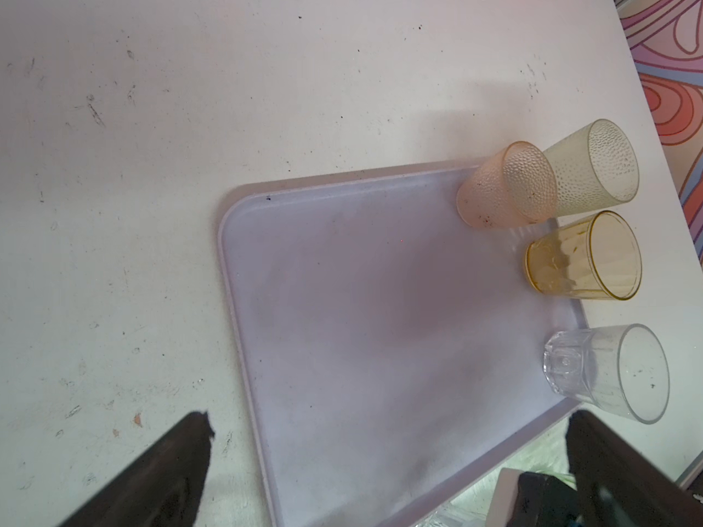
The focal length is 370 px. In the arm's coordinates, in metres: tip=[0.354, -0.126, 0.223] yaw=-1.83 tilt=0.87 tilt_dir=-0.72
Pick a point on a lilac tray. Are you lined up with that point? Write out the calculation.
Lilac tray: pixel (390, 317)
Where the gripper would land if lowered straight down: (251, 376)
Gap right in the image ≈ 0.116 m
Gap up in the image ≈ 0.042 m
Image right, in the arm's axes = (cos(yaw), sin(yaw)) = (cos(-1.83), sin(-1.83)) = (-0.256, -0.967)
Image up, in the arm's axes = (-sin(yaw), cos(yaw)) = (0.967, -0.256)
Move = gap right × image right + gap up × image up = 0.116 × (-0.256, -0.967) + 0.042 × (0.967, -0.256) = (0.011, -0.123) m
Target = tip + move = (0.354, -0.126) + (0.011, -0.123) = (0.365, -0.249) m
Distance to move = √(0.011² + (-0.123)²) = 0.123 m
Lined up (within 0.02 m)? 0.123 ≥ 0.02, so no
